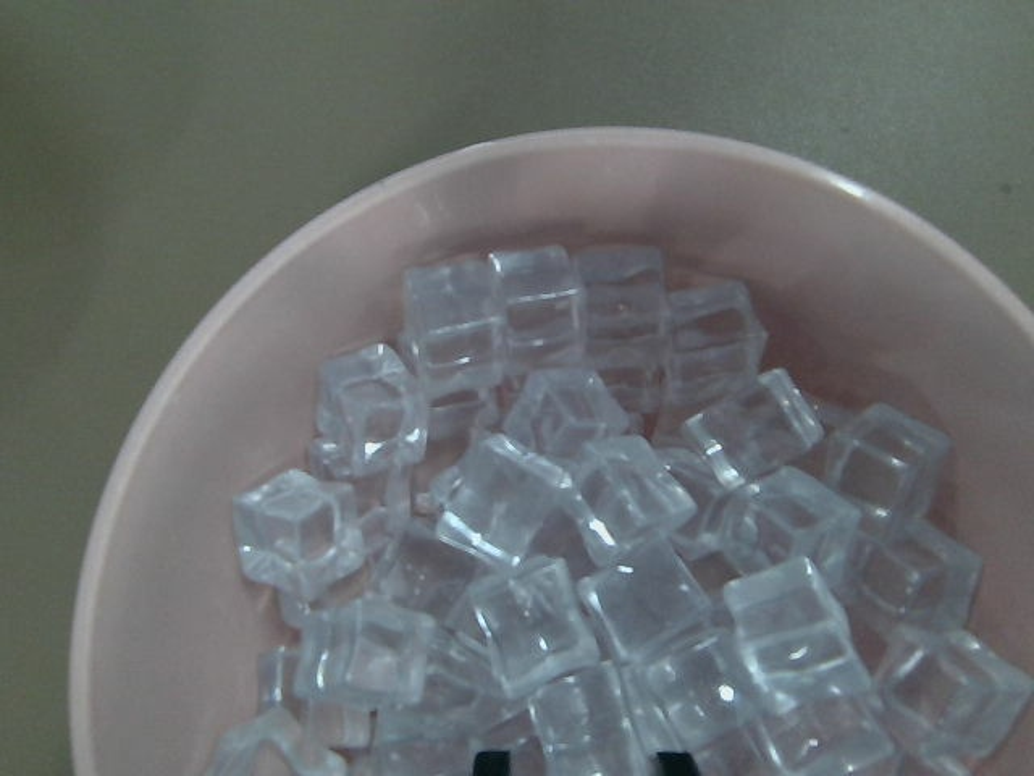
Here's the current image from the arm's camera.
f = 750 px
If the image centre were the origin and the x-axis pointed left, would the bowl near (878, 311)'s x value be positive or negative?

negative

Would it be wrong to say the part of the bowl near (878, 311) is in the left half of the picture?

yes

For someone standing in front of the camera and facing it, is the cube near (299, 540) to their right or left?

right

